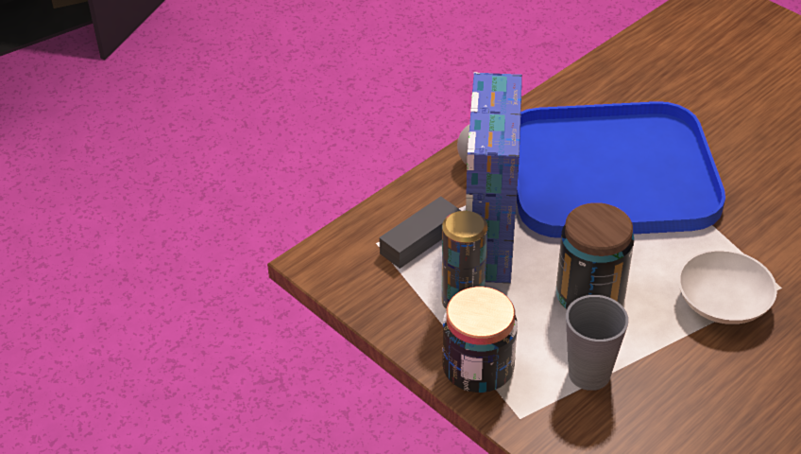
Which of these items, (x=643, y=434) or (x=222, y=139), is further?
(x=222, y=139)

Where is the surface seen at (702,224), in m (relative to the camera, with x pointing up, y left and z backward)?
(0.003, -0.393, -1.662)

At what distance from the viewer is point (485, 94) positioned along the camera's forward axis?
5.050 ft

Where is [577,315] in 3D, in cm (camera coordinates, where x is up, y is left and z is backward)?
(-10.1, -20.3, -146.1)

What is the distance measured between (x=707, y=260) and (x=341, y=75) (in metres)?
1.780

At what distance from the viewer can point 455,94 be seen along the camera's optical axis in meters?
3.178

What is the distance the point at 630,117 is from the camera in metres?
1.830

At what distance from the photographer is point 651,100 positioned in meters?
1.863

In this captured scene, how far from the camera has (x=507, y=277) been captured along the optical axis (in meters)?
1.596

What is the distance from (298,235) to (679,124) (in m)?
1.196

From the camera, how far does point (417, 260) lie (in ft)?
5.364

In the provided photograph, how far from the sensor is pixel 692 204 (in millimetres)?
1698

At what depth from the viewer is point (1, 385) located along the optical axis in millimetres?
2532

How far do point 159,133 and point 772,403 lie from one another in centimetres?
195.6

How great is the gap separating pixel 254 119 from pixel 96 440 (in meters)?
0.982

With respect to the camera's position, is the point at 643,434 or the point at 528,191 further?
the point at 528,191

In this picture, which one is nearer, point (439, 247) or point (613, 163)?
point (439, 247)
